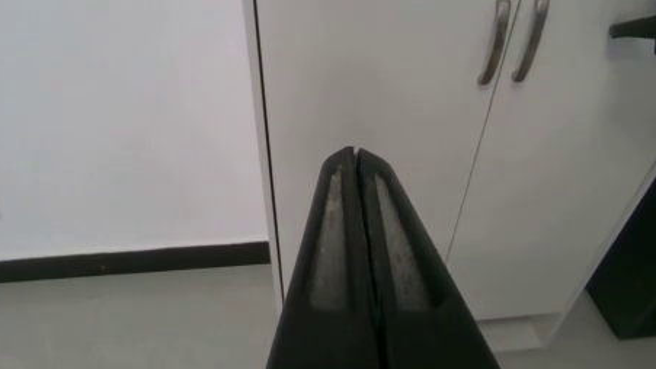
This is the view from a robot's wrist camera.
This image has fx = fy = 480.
The point at (438,45) appears at a camera distance of 53.1 centimetres.
The point at (111,92) appears at a camera distance of 86.1 centimetres.
The point at (37,89) appears at a camera distance of 83.9 centimetres.
The point at (256,337) appears at a camera distance of 108.0 centimetres.
The point at (2,115) appears at a camera distance of 86.3 centimetres.
The point at (90,50) appears at a camera distance of 80.6 centimetres.
From the viewpoint of this photo, the point at (85,180) is 98.5 centimetres away.
